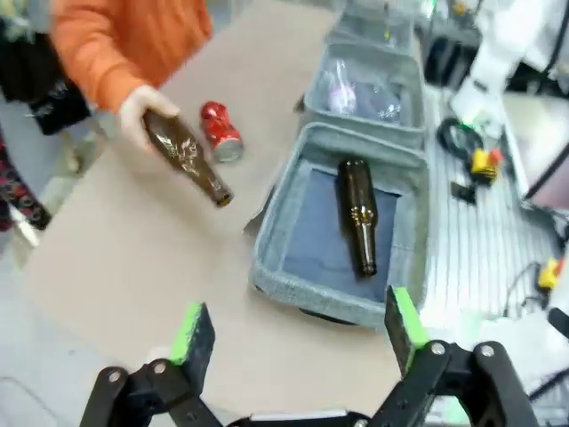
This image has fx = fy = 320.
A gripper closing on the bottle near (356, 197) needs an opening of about 0.05 m.
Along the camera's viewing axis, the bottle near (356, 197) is 0.49 m out.
